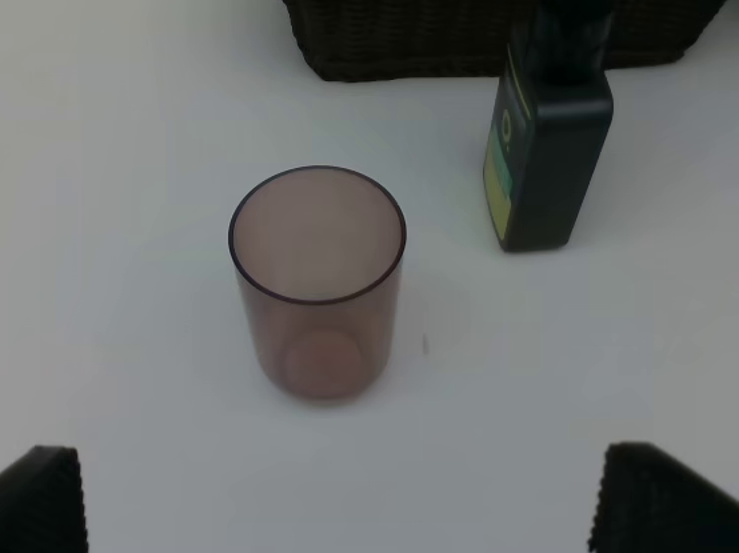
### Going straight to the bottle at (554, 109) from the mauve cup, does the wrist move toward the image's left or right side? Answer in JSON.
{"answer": "right"}

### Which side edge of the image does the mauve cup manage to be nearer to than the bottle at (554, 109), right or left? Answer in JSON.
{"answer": "left"}

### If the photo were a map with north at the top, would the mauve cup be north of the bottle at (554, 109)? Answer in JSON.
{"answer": "no"}

